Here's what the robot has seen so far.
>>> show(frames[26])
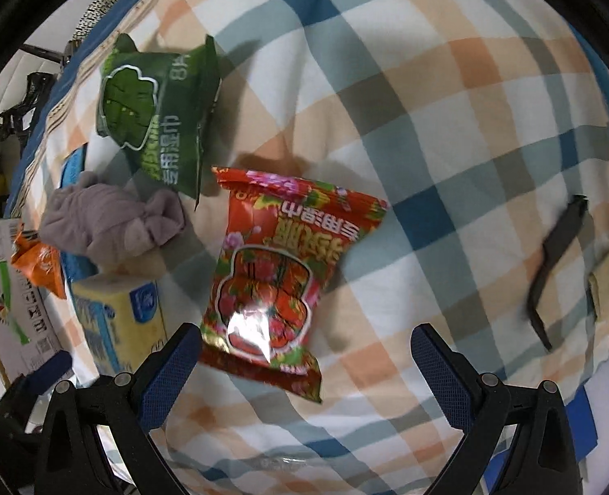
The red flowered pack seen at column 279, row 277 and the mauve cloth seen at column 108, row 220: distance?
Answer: around 108 mm
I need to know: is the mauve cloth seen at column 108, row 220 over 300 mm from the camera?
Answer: no
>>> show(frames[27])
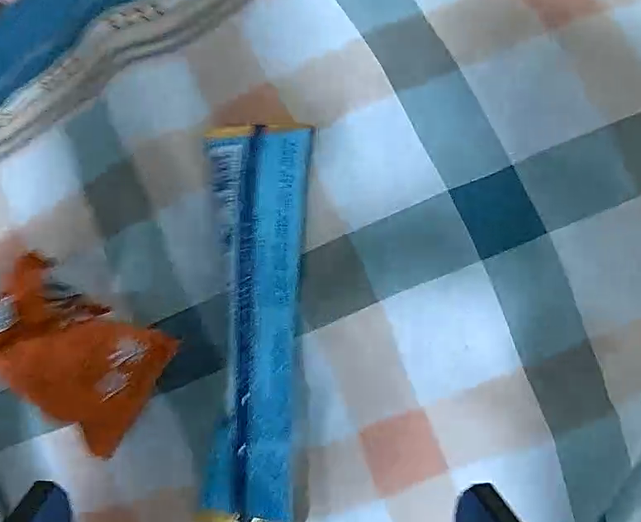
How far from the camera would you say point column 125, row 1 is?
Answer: around 229 mm
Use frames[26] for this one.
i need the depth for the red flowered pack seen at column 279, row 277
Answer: around 115 mm
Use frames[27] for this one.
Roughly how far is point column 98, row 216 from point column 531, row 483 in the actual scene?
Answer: around 222 mm
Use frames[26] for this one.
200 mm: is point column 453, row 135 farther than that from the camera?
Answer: no
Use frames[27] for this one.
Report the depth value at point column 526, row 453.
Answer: around 181 mm
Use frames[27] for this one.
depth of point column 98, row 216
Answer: around 221 mm
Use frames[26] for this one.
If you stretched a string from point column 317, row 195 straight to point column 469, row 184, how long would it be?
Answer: around 75 mm
